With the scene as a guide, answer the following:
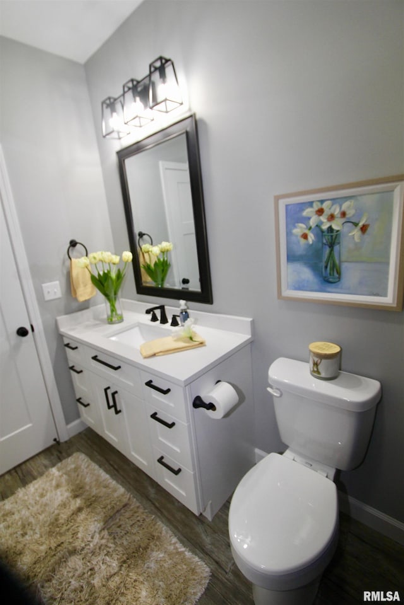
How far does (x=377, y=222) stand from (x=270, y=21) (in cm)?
90

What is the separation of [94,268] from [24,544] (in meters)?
1.60

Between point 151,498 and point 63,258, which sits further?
point 63,258

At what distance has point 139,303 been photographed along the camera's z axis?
6.84 feet

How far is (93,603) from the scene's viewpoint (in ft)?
3.71

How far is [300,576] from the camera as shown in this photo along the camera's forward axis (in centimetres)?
82

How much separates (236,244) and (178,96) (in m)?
0.82

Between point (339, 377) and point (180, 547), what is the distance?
1068 mm

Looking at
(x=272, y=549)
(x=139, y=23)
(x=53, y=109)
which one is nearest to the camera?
(x=272, y=549)

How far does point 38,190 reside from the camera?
5.83 feet

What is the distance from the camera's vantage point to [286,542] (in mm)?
874

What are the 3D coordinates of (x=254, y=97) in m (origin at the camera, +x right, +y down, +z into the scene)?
(0.23, -0.88, 1.22)

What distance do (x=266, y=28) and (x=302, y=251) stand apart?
893 millimetres

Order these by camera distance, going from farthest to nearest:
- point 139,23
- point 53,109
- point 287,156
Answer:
point 53,109 > point 139,23 > point 287,156

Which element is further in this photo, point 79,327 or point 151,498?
point 79,327

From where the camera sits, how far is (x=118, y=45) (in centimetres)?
168

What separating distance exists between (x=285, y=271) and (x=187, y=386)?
66cm

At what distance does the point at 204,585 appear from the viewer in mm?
1160

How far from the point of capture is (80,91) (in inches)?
75.8

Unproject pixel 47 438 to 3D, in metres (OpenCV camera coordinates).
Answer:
(-1.09, 0.96, 2.00)

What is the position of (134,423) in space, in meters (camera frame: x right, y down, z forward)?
(-0.36, 0.66, 1.53)

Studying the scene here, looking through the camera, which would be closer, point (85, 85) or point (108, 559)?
point (108, 559)

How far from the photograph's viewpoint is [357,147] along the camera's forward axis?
39.6 inches
